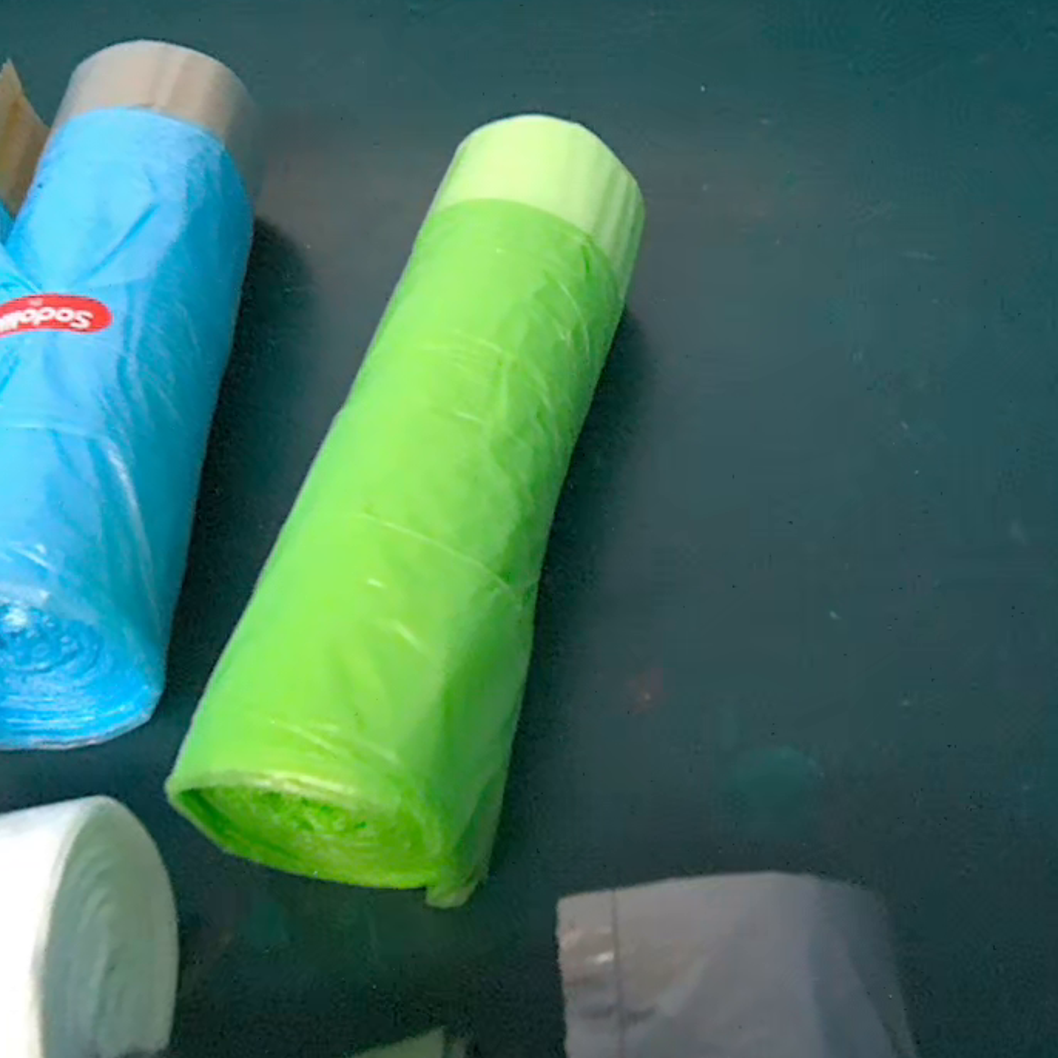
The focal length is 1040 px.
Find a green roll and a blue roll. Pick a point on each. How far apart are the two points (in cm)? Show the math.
Green roll: at (336, 778), depth ≈ 14.4 cm
Blue roll: at (8, 591), depth ≈ 16.3 cm
Gap across the image ≈ 6.2 cm
Depth gap = 16.3 - 14.4 = 1.9 cm
Straight-line distance = √(gap across the image² + depth gap²) = √(6.2² + 1.9²) = 6.5 cm
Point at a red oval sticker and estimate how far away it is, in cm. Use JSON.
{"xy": [59, 307], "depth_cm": 19.2}
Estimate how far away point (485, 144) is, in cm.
22.3
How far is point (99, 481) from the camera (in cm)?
17.7
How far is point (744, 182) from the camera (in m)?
0.282
